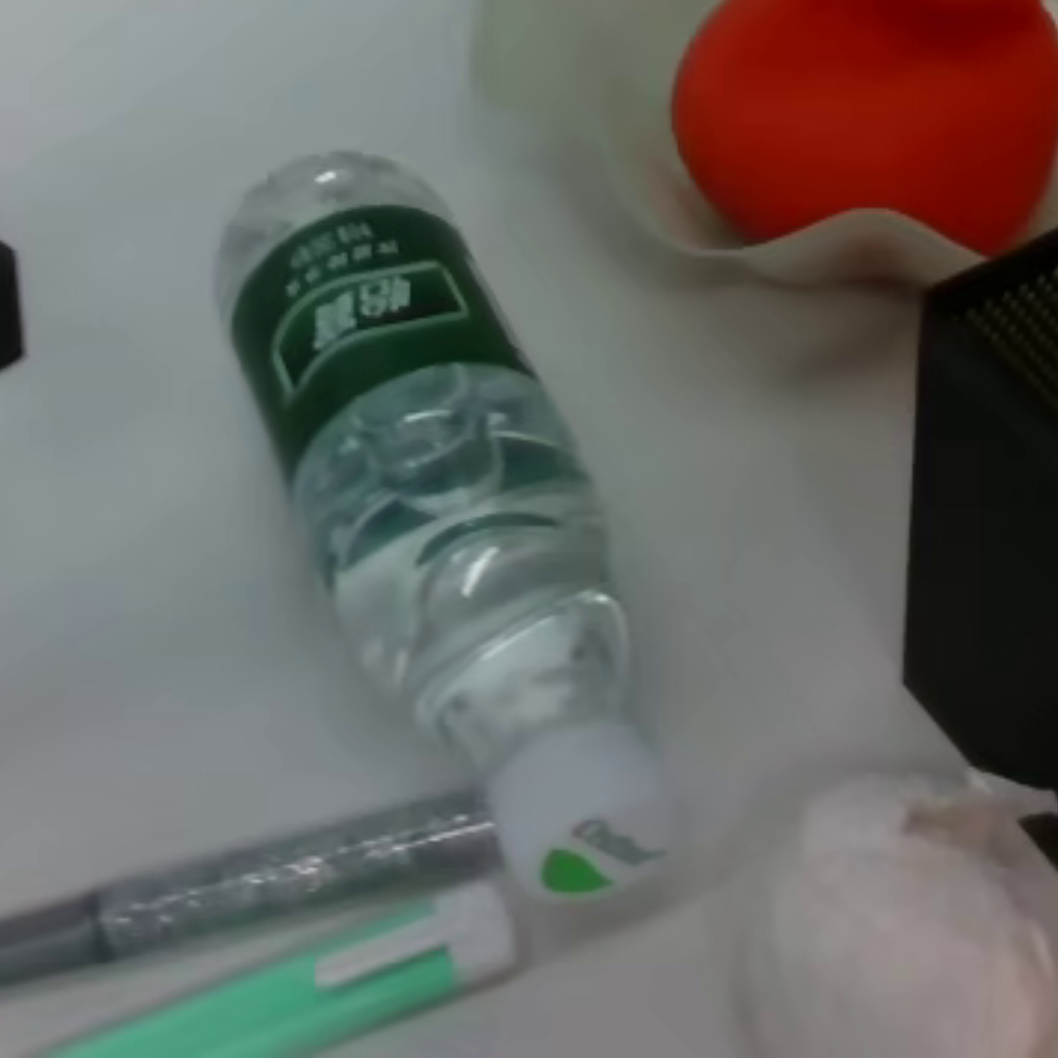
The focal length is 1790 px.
the bottle width across (centimeters): 6
the bottle depth (centimeters): 35
